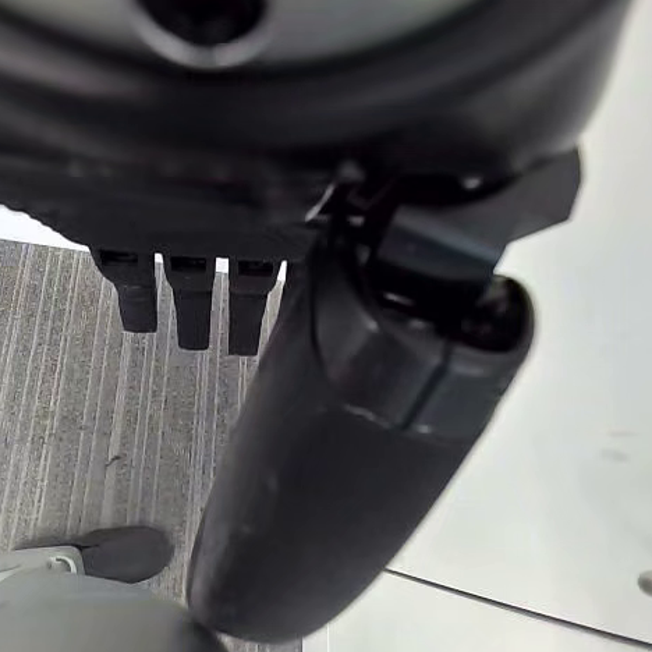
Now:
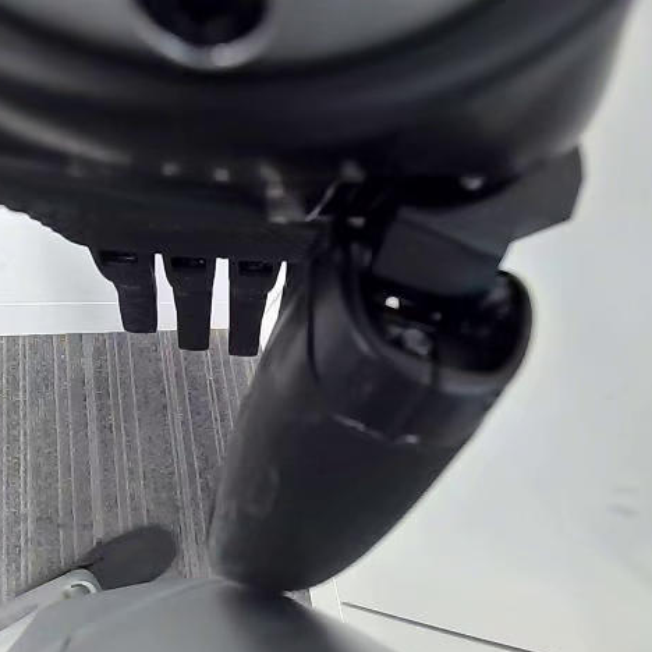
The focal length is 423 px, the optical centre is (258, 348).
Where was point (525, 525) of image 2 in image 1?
[516, 476]
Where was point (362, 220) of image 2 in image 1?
on the gripper
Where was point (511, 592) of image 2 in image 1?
[488, 545]
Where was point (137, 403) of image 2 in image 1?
[170, 333]
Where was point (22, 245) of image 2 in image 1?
hidden
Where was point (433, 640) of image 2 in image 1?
[405, 592]
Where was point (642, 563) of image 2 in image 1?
[626, 512]
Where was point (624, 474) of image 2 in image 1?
[627, 418]
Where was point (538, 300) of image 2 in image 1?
[576, 235]
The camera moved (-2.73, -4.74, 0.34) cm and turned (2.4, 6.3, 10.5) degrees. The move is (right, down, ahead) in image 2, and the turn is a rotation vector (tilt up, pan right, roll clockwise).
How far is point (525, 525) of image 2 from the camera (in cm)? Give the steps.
Same point in image 1: (516, 476)
Lens distortion: small
Without the rotation = (516, 476) rotated by (-2.4, -6.3, -10.5) degrees = (478, 444)
Parallax in y = 444 - 525 = -81 px
Pixels from centre = 444 - 348 = 96 px
Depth = (focal length * move down - pixels from centre * move ahead) / parallax = (423 * (-4.74) - 96 * 0.34) / (-81) = (-2005.02 - 32.64) / (-81) = -2037.66 / (-81) = 25.2 cm
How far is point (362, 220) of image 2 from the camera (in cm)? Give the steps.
Same point in image 1: it moves with the camera, so can't triangulate
Estimated depth: about 5.7 cm
